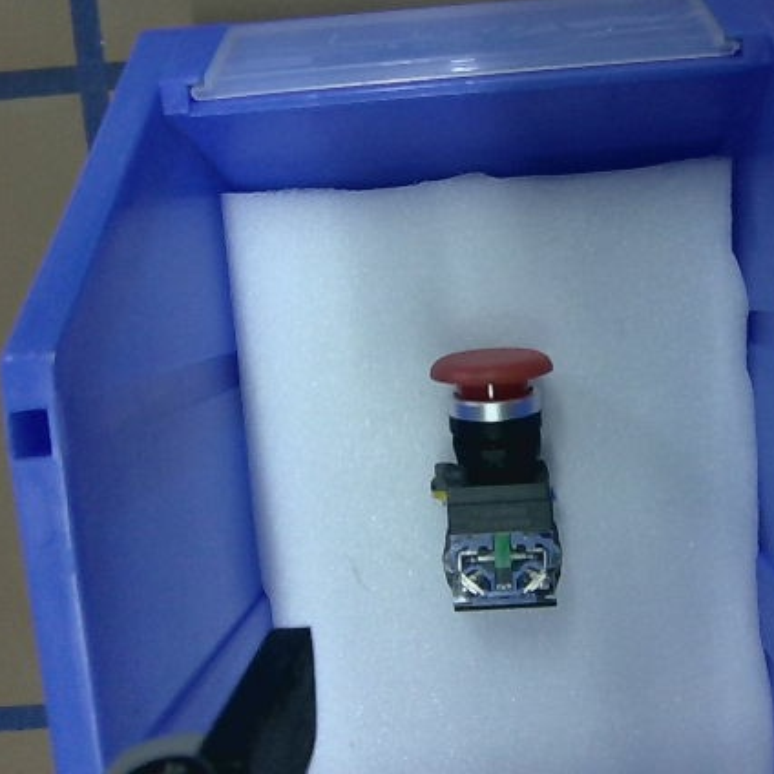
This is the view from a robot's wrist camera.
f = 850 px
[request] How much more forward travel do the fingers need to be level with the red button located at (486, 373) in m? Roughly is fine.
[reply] 0.10
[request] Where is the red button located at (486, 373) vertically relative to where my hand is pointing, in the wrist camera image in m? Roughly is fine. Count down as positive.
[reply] -0.04
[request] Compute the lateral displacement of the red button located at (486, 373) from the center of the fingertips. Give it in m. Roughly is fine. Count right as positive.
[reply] -0.02
